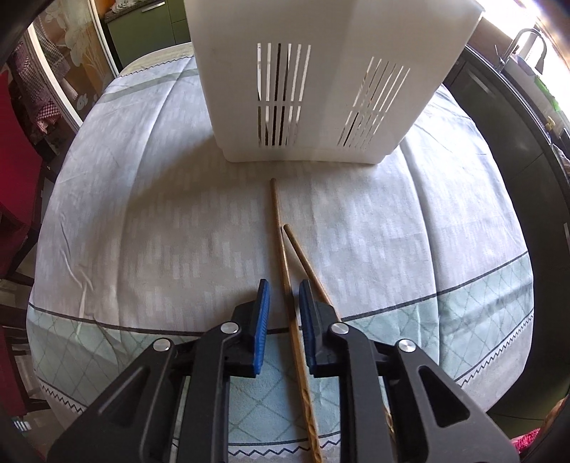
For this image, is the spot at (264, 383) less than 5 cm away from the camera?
no
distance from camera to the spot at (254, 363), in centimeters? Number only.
6.7
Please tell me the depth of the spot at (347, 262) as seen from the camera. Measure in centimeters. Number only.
13.8
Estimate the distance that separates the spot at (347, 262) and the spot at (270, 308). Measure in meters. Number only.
0.057
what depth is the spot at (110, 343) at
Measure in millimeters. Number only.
104
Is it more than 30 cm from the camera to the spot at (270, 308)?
no
